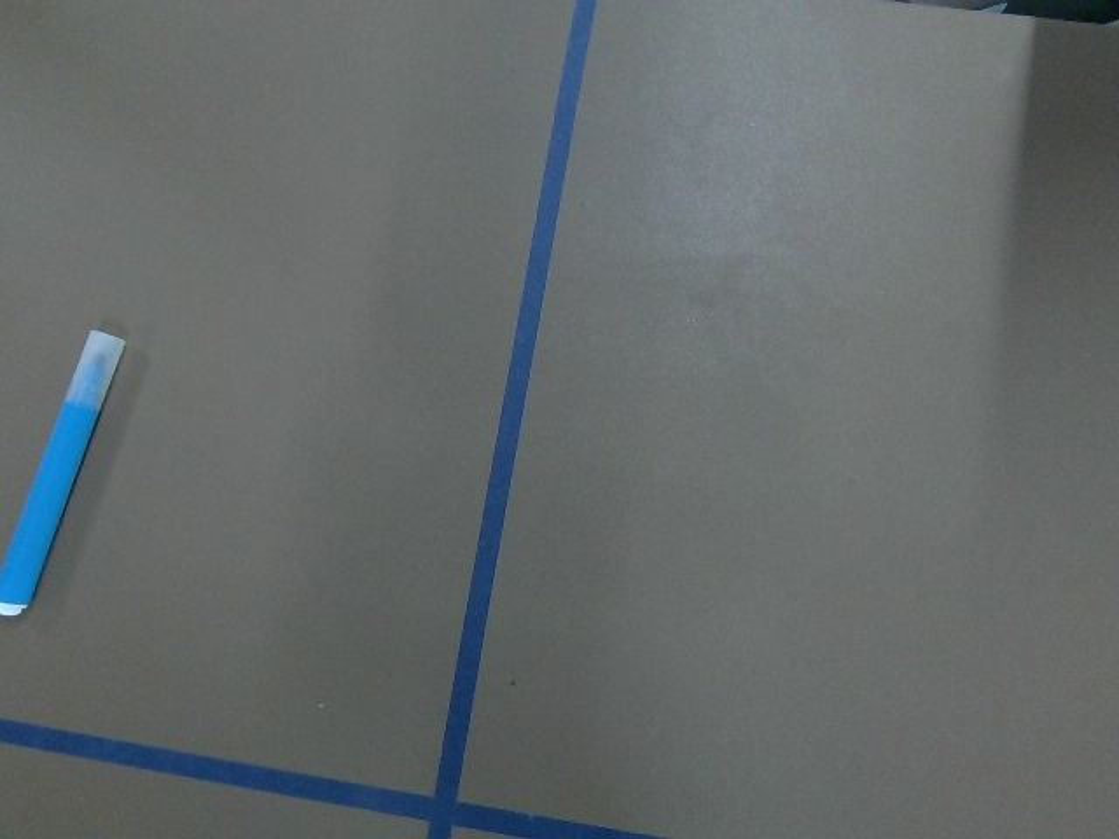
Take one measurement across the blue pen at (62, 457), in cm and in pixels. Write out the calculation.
Real span ≈ 13.2 cm
Edges: (5, 614), (108, 335)
Span in the image = sqrt((108 - 5)^2 + (614 - 335)^2) = 297 px
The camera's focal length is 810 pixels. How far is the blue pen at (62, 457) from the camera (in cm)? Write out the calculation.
Distance from the camera = focal length * real span / span in the image = 810 * 13.2 / 297 = 36.0 cm
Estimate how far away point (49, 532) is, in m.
0.365
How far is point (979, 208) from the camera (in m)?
0.376
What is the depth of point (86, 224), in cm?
39.5
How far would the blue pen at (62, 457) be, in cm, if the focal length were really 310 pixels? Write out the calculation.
Distance from the camera = focal length * real span / span in the image = 310 * 13.2 / 297 = 13.8 cm
